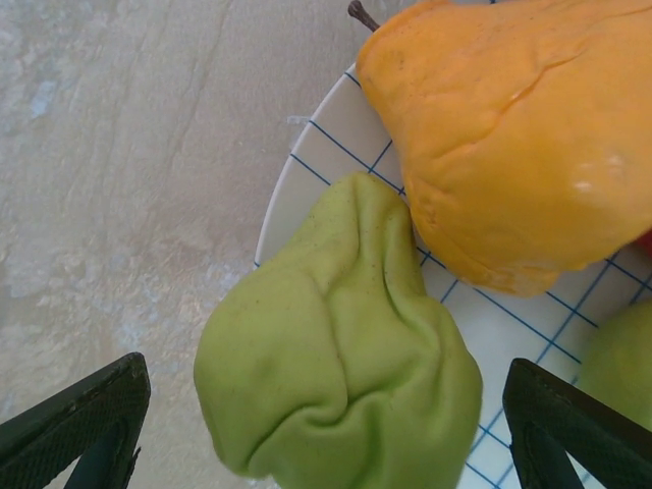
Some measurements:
Prompt: Compared with pixel column 498, row 390, is pixel column 106, row 29 closer to the camera?
Response: No

Prompt: Could you tell me how far apart pixel column 468, row 43 and pixel column 106, row 29 really are? Answer in a sentence.
Response: The direct distance between pixel column 468, row 43 and pixel column 106, row 29 works out to 13.9 cm.

Prompt: nearer the camera? pixel column 280, row 354 or pixel column 252, row 26
Answer in a sentence.
Response: The nearer to the camera, of pixel column 280, row 354 and pixel column 252, row 26, is pixel column 280, row 354.

Prompt: Check whether the distance from the camera to pixel column 598, row 288 is below 5.5 cm.
Response: No

Prompt: How far is pixel column 468, row 43 from where the picture was taken? Answer in a sentence.
Response: The estimated depth of pixel column 468, row 43 from the camera is 8.3 cm.

Prompt: What distance is pixel column 364, row 400 from the camera at? Answer in a sentence.
Response: From the lens, pixel column 364, row 400 is about 7.4 cm away.

